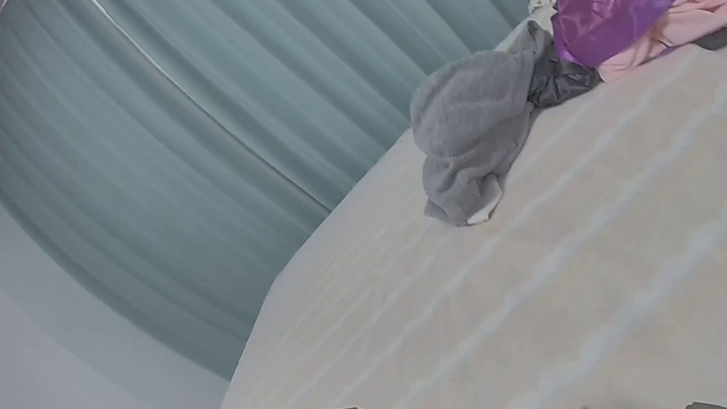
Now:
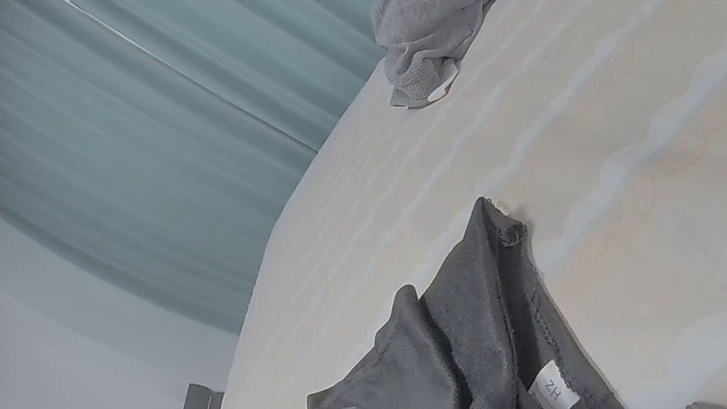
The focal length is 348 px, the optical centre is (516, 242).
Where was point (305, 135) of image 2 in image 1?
[320, 192]
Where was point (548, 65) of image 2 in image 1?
[623, 238]
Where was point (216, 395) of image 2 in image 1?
out of view
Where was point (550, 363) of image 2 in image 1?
out of view
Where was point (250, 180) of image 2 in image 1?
[257, 227]
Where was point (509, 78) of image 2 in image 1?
[572, 235]
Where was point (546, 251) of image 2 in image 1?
out of view
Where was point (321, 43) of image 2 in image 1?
[346, 103]
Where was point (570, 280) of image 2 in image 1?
out of view
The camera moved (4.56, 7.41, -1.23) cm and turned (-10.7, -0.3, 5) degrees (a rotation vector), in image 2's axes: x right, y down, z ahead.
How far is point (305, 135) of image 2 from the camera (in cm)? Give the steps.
Same point in image 1: (320, 192)
Lens distortion: too large to triangulate
Depth by eye ≈ 145.0 cm
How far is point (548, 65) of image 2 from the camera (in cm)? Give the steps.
Same point in image 1: (623, 238)
Lens distortion: too large to triangulate
Depth by eye ≈ 22.6 cm
